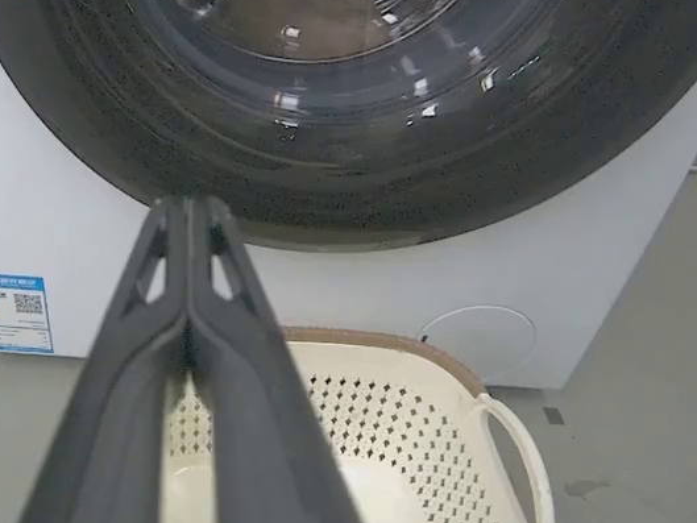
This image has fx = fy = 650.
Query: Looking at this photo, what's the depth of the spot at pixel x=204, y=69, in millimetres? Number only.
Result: 469
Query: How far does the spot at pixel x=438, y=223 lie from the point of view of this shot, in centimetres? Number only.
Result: 51.7
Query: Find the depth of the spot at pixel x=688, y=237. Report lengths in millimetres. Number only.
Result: 1053
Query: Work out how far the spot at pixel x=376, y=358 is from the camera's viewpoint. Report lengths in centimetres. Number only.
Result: 59.2
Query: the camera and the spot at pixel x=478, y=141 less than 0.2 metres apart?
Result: No.
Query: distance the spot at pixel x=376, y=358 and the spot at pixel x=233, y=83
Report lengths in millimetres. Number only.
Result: 269
